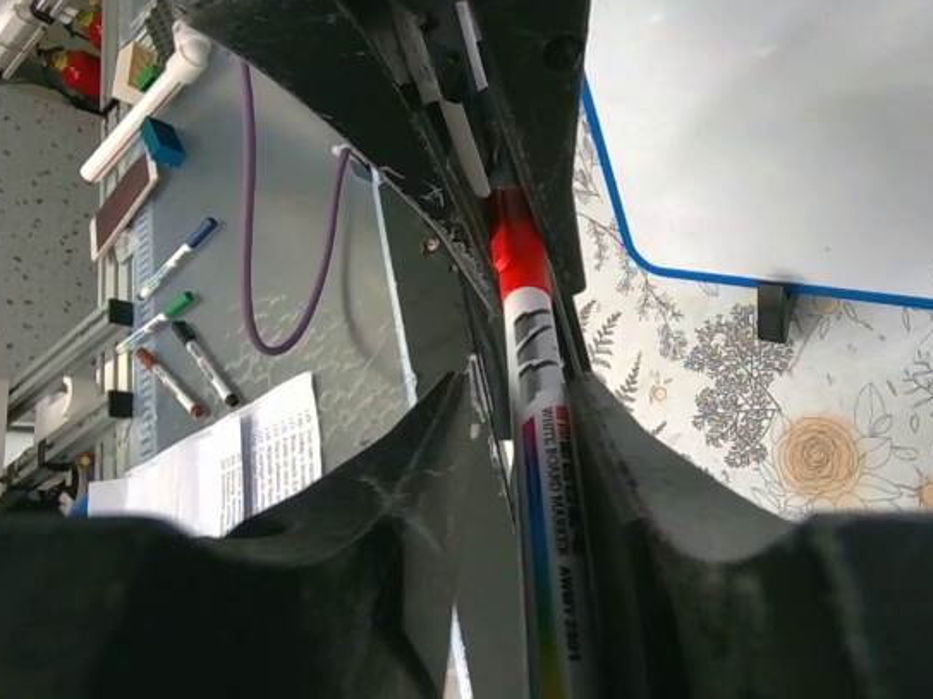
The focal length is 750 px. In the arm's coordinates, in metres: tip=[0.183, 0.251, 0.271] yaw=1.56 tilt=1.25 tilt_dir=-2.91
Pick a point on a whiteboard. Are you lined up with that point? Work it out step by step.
Whiteboard: at (918, 59)
Going straight down, the gripper lands at: (518, 386)
Gap right in the picture ≈ 0.067 m
Gap up in the picture ≈ 0.134 m
Picture right, in the arm's axes = (cos(yaw), sin(yaw)) = (cos(1.56), sin(1.56)) = (0.011, 1.000)
Picture up, in the arm's axes = (-sin(yaw), cos(yaw)) = (-1.000, 0.011)
Move = gap right × picture right + gap up × picture up = 0.067 × (0.011, 1.000) + 0.134 × (-1.000, 0.011) = (-0.133, 0.068) m
New position = tip + move = (0.183, 0.251) + (-0.133, 0.068) = (0.050, 0.319) m
Length of the move = √((-0.133)² + 0.068²) = 0.149 m
Lined up (within 0.02 m)? 0.149 ≥ 0.02, so no
